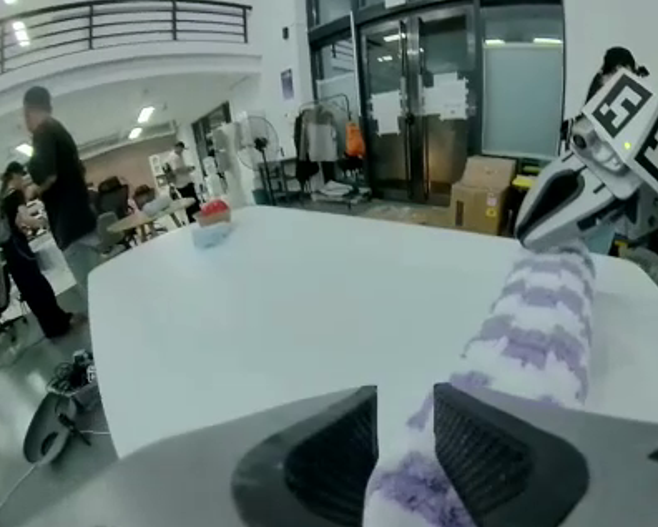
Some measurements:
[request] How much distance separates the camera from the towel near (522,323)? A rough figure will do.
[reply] ~133 mm.
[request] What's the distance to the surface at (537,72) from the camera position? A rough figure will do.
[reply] ~1872 mm.
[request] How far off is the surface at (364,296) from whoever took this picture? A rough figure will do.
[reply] ~318 mm.
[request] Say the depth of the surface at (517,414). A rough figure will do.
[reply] ~58 mm.
